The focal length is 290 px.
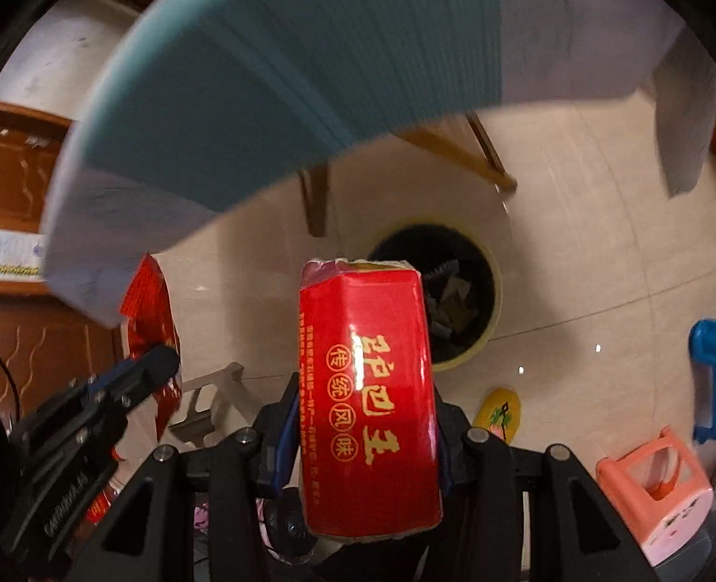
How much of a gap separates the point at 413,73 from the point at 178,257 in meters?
1.190

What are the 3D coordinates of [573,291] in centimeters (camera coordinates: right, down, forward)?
(48.6, -0.4, 51.4)

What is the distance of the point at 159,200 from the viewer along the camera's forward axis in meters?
0.160

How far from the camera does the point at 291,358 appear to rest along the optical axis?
776 mm

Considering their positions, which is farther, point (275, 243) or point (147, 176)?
point (275, 243)

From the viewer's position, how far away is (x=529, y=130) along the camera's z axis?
1.818ft

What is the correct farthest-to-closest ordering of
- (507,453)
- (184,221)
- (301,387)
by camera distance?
1. (184,221)
2. (301,387)
3. (507,453)

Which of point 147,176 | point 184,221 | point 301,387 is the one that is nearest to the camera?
point 301,387

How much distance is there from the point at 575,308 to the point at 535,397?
0.223 meters

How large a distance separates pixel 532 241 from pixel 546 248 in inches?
1.44

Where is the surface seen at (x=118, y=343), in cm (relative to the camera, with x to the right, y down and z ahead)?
(-145.4, 29.2, 127.0)

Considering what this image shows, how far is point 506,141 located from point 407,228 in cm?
43.2

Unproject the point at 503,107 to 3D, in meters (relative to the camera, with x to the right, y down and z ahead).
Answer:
(0.089, -0.116, 0.135)

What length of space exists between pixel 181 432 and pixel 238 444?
966mm

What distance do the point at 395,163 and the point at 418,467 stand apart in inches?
28.49

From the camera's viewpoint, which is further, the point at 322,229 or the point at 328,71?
the point at 322,229

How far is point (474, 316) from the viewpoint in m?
0.564

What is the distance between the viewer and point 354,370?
84 mm

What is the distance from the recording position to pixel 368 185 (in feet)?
2.327

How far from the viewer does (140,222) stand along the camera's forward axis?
0.572 ft

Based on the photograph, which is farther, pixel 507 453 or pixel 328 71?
pixel 328 71

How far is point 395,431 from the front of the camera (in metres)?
0.077

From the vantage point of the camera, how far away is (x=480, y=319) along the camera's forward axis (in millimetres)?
557
